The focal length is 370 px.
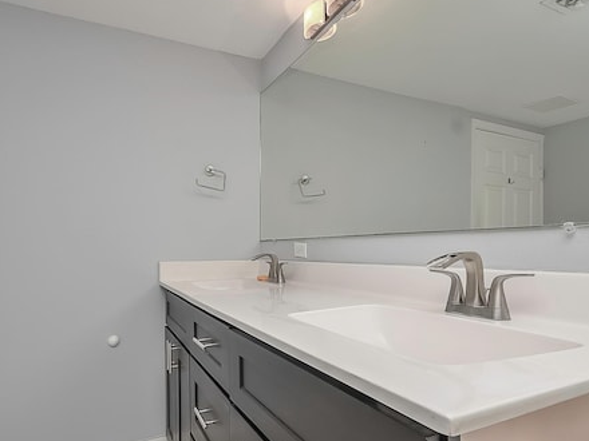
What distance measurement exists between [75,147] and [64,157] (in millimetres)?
67

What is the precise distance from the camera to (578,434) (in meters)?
0.55

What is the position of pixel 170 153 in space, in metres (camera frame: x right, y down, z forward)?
(-0.67, -0.36, 1.99)

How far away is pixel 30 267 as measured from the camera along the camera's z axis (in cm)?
165

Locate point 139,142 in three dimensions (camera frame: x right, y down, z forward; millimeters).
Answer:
(-806, -402, 1916)

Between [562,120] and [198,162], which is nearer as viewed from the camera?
[562,120]

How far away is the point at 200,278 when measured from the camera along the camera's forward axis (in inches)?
78.4

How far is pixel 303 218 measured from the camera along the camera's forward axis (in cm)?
191

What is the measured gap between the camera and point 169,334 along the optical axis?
1.76 metres

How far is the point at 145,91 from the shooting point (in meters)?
1.95

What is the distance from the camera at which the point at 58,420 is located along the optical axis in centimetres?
164

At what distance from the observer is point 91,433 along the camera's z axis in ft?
5.57

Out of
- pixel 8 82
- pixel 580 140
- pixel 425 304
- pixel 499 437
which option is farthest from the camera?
pixel 8 82

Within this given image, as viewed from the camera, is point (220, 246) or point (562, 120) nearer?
point (562, 120)

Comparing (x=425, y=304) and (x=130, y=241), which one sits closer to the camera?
(x=425, y=304)

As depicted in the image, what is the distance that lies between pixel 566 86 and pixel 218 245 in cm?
165

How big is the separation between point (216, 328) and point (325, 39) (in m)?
1.38

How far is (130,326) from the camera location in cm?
183

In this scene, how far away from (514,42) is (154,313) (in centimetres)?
183

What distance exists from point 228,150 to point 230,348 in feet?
4.80

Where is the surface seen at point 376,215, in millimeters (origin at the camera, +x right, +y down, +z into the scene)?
(315, -15, 1460)

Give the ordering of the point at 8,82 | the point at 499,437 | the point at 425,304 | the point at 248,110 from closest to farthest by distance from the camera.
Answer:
1. the point at 499,437
2. the point at 425,304
3. the point at 8,82
4. the point at 248,110

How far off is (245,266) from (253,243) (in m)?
0.15
